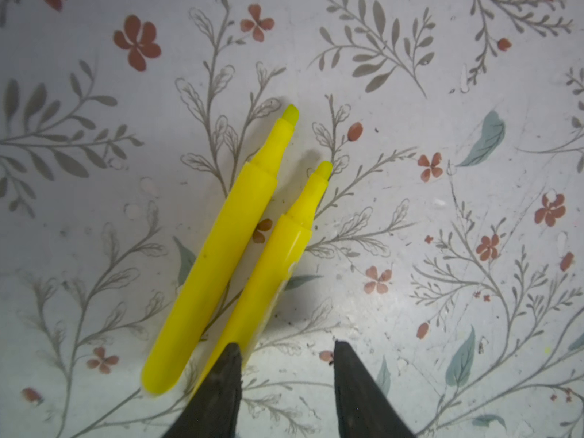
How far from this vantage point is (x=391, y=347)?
11.5cm

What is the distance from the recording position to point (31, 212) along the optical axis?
9.4 centimetres

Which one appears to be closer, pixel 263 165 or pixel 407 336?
pixel 263 165

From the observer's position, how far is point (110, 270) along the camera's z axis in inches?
3.93

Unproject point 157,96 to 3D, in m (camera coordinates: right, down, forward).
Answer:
(-0.050, -0.043, 0.092)

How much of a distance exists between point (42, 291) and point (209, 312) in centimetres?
6.8

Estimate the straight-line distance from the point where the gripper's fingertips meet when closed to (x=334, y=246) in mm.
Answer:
43

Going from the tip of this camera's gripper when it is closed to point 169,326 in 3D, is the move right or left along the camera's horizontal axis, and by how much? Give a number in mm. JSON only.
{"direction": "left", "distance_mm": 48}

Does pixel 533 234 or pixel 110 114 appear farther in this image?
pixel 533 234

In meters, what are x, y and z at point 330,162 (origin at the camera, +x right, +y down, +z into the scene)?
(0.015, -0.022, 0.100)

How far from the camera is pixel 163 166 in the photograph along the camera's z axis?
95mm

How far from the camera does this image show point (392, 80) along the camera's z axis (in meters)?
0.098

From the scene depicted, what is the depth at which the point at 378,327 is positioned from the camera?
113 mm

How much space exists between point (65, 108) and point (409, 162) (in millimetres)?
134

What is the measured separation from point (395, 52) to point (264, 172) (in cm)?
6.9

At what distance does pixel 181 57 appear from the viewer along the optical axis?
9.0 cm

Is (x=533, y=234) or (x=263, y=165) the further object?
(x=533, y=234)

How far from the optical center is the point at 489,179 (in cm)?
10.7

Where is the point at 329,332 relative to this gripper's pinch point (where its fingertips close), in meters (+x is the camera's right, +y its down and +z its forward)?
(0.016, -0.001, 0.016)

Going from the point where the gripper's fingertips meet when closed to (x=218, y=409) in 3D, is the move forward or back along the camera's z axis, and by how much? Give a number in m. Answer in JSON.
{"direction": "back", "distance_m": 0.031}

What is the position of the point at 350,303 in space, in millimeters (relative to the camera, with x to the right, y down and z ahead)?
(26, 35, 110)

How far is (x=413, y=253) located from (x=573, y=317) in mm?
93

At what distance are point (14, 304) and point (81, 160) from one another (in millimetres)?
62

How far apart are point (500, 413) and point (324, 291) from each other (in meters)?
0.116

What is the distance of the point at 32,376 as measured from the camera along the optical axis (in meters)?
0.104
